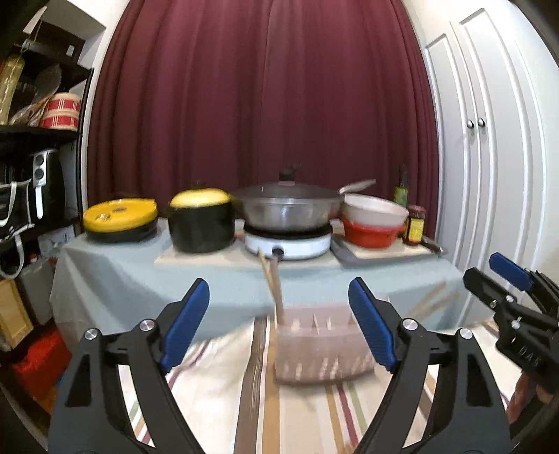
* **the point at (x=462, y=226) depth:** 69 centimeters
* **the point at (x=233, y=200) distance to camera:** 55 centimeters
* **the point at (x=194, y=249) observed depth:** 57 centimeters
